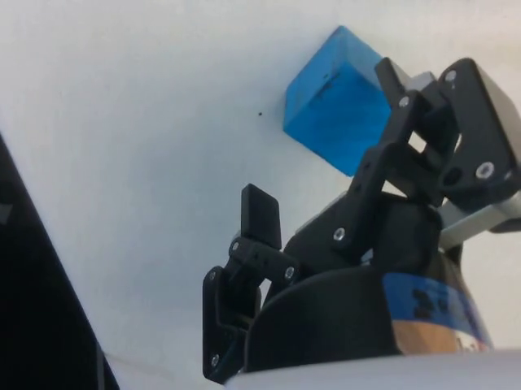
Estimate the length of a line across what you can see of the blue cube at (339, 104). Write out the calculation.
True size ≈ 6.6 cm
Endpoints: (308, 147), (377, 54)
Size in the image = √((377 - 308)² + (147 - 54)²) = 116 px
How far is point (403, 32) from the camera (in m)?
0.275
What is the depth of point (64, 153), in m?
0.349
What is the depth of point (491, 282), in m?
0.389
